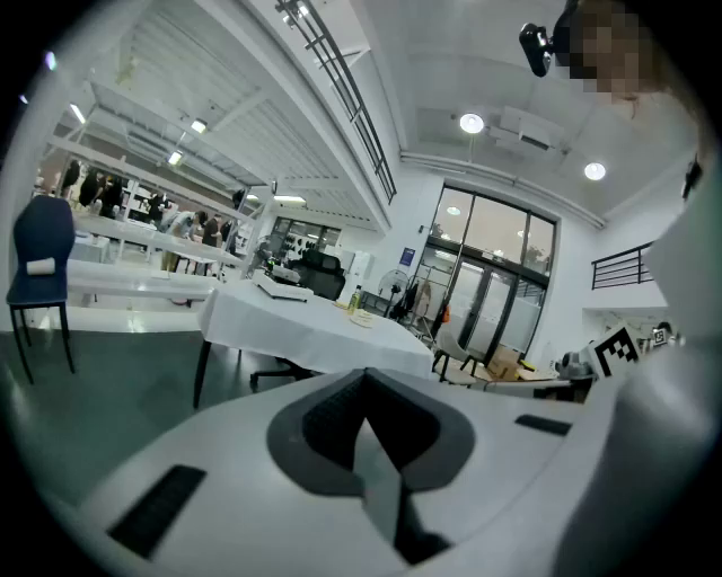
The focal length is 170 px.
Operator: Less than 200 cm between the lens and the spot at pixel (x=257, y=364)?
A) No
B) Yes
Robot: B
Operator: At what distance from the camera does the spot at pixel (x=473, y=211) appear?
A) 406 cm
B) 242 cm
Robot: A
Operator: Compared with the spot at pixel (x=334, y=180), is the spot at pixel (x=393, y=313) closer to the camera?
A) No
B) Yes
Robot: A
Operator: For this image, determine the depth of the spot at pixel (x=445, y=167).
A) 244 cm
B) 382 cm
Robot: B
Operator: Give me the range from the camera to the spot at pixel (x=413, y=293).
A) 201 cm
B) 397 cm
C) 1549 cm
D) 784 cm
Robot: B
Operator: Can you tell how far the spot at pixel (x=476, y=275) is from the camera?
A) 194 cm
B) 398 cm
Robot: B
